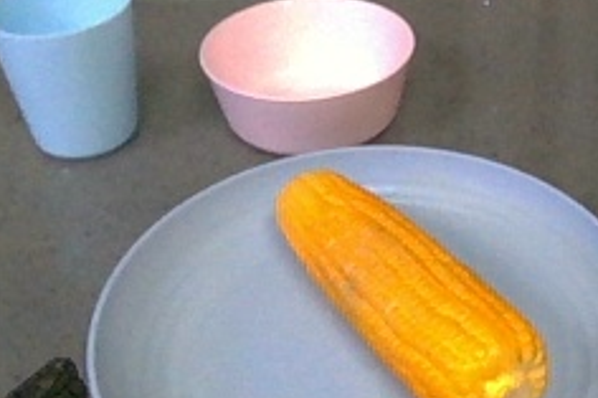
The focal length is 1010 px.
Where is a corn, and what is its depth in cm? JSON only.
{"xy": [429, 315], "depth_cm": 38.0}
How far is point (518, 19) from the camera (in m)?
0.698
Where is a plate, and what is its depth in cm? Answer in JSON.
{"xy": [239, 391], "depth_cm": 40.3}
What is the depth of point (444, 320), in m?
0.376
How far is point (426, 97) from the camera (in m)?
0.606
